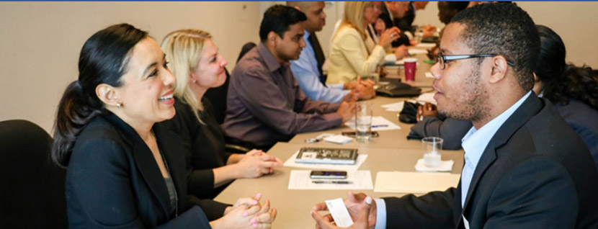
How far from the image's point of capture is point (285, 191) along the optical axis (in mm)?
2096

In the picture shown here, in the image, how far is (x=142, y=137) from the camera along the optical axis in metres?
1.82

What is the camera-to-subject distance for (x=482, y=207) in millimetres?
1327

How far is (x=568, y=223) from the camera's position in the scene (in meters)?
1.22

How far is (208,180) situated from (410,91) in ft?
6.28

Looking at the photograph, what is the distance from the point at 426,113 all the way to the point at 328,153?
0.75 m

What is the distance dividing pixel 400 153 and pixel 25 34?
6.85ft

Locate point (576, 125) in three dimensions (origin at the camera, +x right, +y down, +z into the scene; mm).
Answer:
(1003, 40, 2008)

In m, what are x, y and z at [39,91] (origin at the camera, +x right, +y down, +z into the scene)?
(-1.46, -0.13, 3.13)

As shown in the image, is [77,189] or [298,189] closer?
[77,189]

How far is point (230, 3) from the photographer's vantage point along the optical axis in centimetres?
652

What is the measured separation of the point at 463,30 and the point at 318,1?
3227 millimetres

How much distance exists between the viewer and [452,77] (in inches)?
57.5

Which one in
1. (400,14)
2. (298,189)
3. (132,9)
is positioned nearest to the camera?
(298,189)

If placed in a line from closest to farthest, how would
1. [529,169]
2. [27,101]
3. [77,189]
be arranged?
[529,169], [77,189], [27,101]

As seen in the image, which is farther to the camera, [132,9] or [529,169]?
[132,9]

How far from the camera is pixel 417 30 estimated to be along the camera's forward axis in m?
9.05

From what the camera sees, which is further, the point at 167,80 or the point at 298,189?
the point at 298,189

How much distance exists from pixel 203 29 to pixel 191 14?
0.37 m

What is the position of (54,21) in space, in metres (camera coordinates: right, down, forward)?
(-1.42, -0.54, 3.23)

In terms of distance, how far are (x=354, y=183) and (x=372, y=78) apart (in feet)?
7.32

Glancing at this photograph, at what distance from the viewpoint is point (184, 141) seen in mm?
2436

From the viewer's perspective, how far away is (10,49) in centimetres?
289
